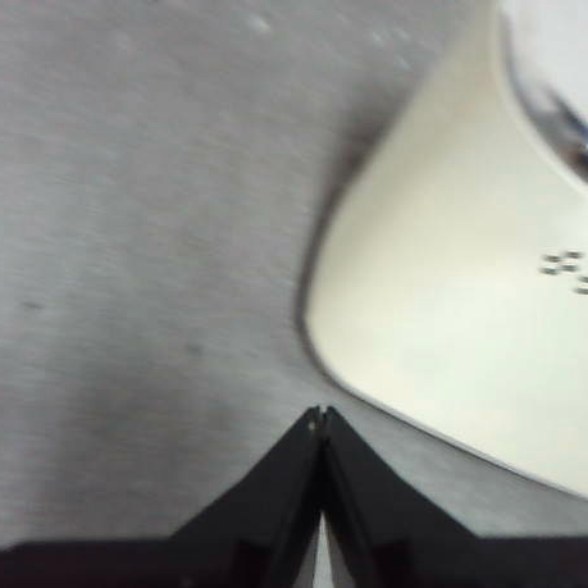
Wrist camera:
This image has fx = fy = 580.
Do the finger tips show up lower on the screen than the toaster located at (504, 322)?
yes
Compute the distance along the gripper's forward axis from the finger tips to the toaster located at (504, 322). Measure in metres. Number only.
0.077
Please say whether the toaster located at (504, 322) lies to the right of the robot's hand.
yes
